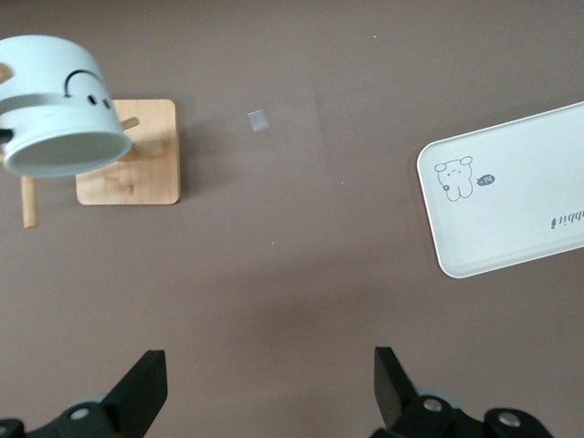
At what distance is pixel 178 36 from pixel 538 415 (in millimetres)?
839

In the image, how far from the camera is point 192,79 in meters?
0.54

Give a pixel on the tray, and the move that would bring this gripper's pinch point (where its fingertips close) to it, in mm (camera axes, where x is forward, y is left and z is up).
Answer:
[511,201], offset (386, -350, 97)

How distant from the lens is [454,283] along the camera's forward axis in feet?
1.85

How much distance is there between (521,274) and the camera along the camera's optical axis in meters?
0.56

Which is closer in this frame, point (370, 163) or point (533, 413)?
point (370, 163)

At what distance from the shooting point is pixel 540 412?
1.919 ft

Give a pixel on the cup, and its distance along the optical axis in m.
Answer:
[56,109], 0.271 m

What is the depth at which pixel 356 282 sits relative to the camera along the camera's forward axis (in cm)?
56.6

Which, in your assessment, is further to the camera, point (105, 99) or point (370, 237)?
point (370, 237)

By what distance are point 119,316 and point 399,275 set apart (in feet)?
1.51

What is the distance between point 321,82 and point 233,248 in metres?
0.29

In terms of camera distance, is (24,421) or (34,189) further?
(24,421)

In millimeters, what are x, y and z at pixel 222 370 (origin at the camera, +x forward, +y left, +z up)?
(583, 120, -243)

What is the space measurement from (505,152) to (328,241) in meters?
0.31

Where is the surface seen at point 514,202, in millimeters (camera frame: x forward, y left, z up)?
(550, -344, 33)

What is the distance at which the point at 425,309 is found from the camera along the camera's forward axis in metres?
0.57

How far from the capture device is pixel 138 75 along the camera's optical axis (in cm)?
53.6

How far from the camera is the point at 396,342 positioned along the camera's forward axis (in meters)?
0.57
